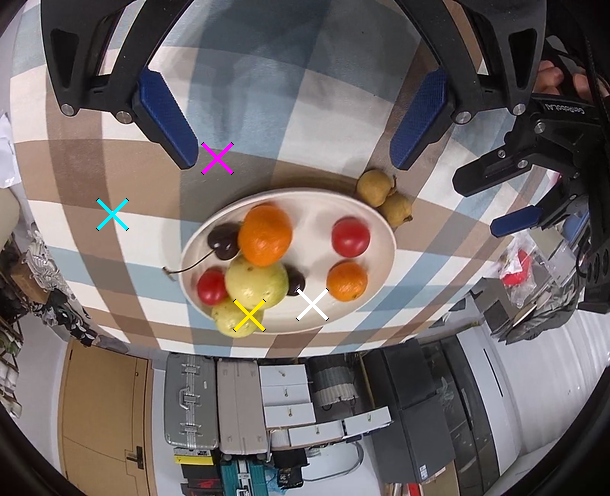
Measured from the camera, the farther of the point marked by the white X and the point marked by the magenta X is the point marked by the white X.
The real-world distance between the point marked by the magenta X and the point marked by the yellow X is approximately 15.6 cm.
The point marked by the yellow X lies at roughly 22.7 cm from the camera.
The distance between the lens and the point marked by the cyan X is 17.3 cm.
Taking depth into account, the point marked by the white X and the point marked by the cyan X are 26.1 cm apart.
